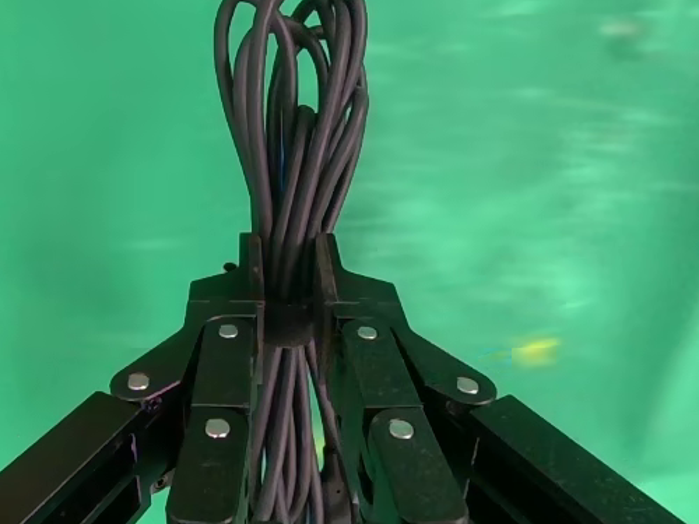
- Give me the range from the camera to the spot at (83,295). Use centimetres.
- 24.4 cm
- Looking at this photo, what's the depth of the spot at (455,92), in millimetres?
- 224 mm
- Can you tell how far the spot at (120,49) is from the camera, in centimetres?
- 22.2 cm
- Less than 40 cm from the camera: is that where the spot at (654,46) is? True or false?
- true
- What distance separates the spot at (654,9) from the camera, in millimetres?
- 217 mm
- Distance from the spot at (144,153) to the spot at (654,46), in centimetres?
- 18.5 cm
